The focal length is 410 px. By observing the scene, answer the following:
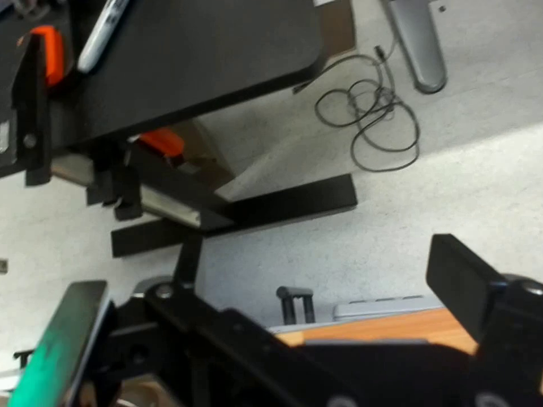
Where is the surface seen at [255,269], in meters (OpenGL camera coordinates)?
(-0.039, -0.156, -0.976)

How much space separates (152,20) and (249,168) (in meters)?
0.759

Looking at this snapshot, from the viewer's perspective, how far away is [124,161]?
12.82 inches

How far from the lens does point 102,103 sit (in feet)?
0.918

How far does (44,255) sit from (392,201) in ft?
3.054

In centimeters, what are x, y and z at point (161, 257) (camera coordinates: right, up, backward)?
(-27.9, -13.7, -103.9)

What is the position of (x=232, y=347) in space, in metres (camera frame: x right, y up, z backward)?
(-0.008, -0.029, -0.084)

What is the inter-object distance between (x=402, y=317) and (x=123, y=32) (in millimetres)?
296

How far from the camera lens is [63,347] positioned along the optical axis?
86mm

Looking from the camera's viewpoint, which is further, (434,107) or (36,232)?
(36,232)

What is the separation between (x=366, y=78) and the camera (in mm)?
1014

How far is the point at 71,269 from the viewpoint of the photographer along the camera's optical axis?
1.096 m

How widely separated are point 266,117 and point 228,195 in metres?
0.222

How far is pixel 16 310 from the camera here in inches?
43.84

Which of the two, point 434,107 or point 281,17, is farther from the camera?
point 434,107

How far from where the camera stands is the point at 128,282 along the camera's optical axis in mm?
1047

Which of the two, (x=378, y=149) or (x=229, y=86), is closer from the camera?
(x=229, y=86)

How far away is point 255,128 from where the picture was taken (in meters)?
1.059

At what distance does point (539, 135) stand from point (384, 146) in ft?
1.001

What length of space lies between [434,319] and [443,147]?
69.2cm

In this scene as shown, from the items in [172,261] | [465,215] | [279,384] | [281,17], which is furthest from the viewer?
[172,261]

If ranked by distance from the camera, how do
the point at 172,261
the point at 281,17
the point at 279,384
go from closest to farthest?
the point at 279,384
the point at 281,17
the point at 172,261

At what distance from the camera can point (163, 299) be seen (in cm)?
10.7
